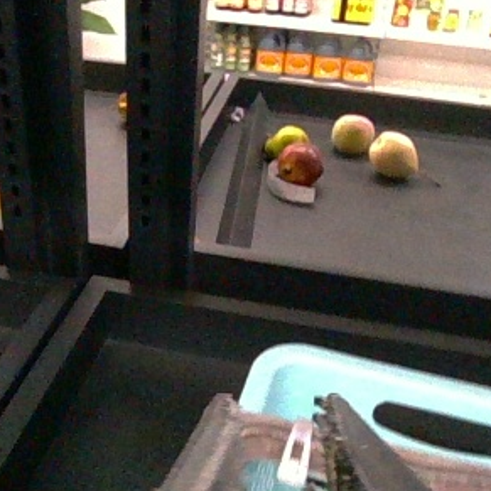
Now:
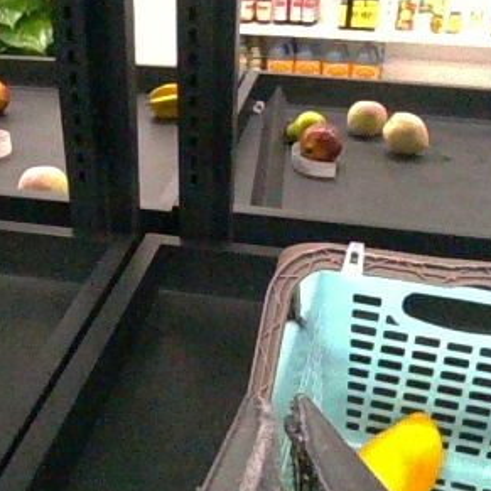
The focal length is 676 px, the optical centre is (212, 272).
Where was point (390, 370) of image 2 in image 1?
hidden
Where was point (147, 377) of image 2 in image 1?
[77, 456]
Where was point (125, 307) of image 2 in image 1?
[55, 374]
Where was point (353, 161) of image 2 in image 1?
[335, 183]
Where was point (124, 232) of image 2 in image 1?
[66, 272]
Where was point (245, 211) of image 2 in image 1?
[207, 251]
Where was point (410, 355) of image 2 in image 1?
hidden
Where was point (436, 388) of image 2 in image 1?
out of view
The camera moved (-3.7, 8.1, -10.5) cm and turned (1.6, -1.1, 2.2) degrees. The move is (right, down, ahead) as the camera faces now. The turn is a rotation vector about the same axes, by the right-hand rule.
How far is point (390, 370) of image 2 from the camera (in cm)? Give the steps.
Match in image 1: hidden, so can't triangulate
Depth by eye ≈ 59.9 cm
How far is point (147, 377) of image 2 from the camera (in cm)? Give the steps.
Match in image 1: (77, 456)
Lens distortion: small
Corrected for the turn = (77, 456) rotated by (-1.6, 1.1, -2.2) degrees = (97, 481)
Shift in y = 481 - 377 = 104 px
Pixels from centre = 481 - 272 = 209 px
Depth = (focal length · move down - pixels from centre · move ahead) / shift = (676 · 8.1 - 209 · (-10.5)) / 104 = (5475.6 - (-2194.5)) / 104 = 7670.1 / 104 = 73.8 cm
